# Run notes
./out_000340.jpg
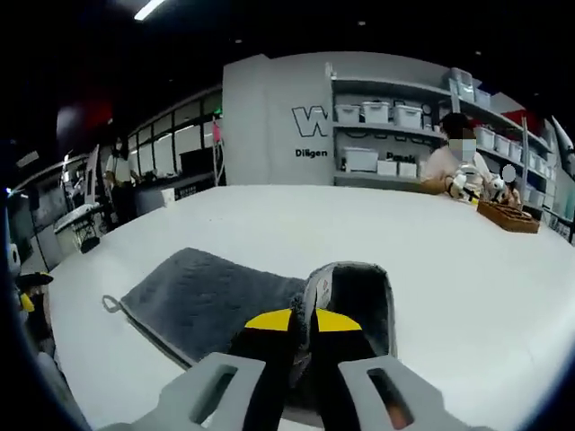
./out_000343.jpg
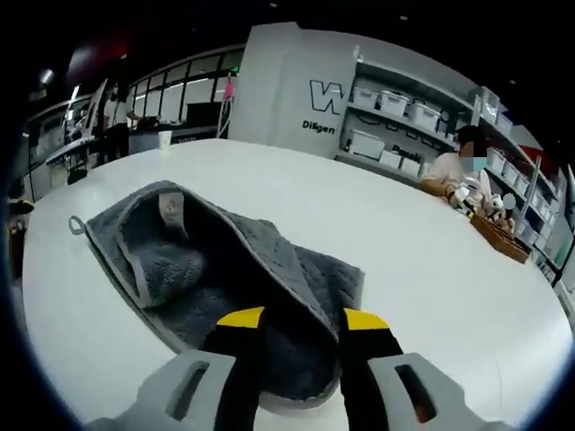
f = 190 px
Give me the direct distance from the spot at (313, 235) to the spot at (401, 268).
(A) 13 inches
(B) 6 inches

(B) 6 inches

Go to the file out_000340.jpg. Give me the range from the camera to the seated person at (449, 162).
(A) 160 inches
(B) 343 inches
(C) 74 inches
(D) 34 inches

(D) 34 inches

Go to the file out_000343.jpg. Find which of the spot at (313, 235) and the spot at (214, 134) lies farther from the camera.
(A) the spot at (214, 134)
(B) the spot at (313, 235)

(A) the spot at (214, 134)

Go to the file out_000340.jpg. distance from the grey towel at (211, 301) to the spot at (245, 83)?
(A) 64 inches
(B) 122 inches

(B) 122 inches

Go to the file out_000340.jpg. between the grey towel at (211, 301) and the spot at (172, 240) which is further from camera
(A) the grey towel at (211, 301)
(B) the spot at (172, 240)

(B) the spot at (172, 240)

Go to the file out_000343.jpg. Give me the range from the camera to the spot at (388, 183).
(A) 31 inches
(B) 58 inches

(A) 31 inches

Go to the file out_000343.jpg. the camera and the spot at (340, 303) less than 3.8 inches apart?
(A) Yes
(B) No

(B) No

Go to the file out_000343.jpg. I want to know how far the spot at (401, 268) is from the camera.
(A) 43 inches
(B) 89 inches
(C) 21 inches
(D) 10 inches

(D) 10 inches

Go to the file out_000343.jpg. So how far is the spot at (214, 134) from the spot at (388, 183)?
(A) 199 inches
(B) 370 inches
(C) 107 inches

(C) 107 inches

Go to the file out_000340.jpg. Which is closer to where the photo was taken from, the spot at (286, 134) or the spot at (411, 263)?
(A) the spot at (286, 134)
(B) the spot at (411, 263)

(B) the spot at (411, 263)

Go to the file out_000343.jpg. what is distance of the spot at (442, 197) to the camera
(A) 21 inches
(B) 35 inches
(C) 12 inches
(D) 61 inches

(B) 35 inches

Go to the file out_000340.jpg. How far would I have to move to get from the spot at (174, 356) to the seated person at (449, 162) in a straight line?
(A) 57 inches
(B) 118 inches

(A) 57 inches

